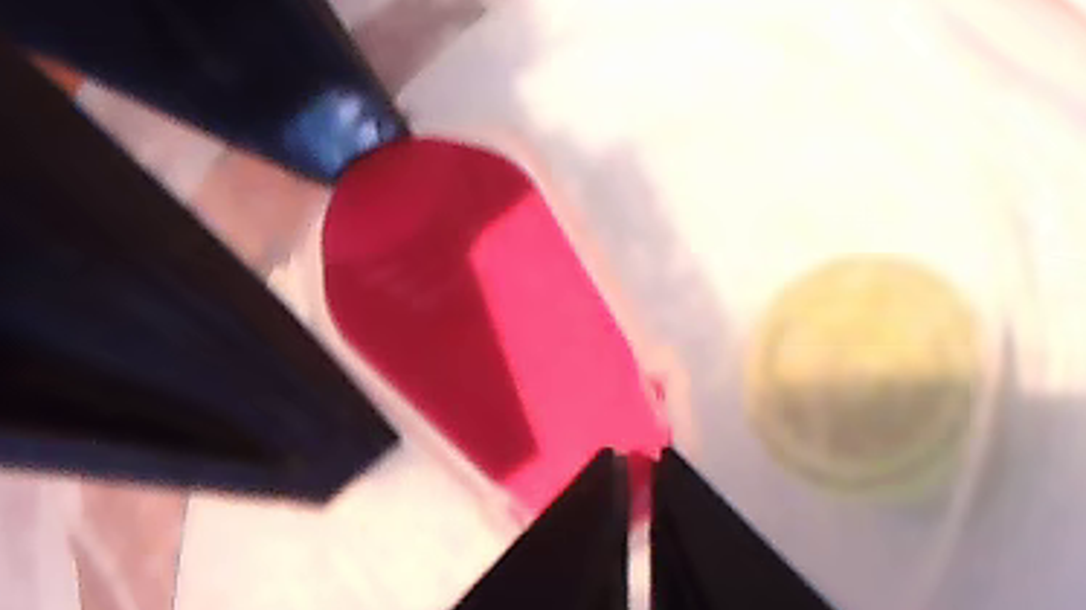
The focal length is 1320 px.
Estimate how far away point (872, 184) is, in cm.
20.2
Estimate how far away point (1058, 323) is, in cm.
18.3
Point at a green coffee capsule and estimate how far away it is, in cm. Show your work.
Location: (866, 370)
Endpoints: (840, 492), (887, 255)
Size in pixels = √((887 - 840)² + (492 - 255)²) = 242 px
Actual size ≈ 3.6 cm
Distance from the camera = focal length · actual size / size in pixels = 1320 · 3.6 / 242 = 19.6 cm
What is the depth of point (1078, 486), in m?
0.173
